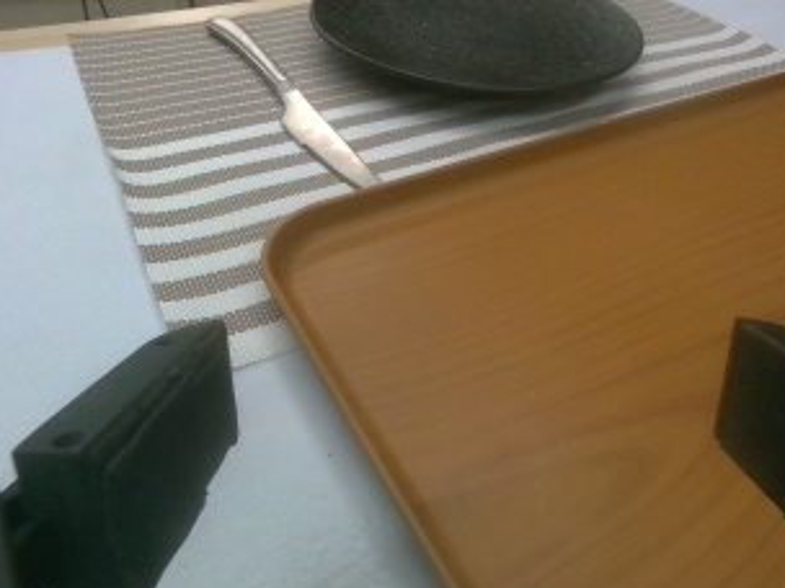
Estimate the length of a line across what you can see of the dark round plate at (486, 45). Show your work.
Real size ≈ 18.1 cm
Opposite edges: (339, 46), (641, 46)
Apparent size = 641 - 339 = 302 px
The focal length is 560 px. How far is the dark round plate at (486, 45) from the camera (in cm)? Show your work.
Distance from the camera = focal length * real size / apparent size = 560 * 18.1 / 302 = 33.6 cm
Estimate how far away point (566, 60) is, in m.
0.336
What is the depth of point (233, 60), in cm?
33.9
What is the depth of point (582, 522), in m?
0.154
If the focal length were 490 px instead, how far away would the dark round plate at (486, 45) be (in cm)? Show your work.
Distance from the camera = focal length * real size / apparent size = 490 * 18.1 / 302 = 29.4 cm
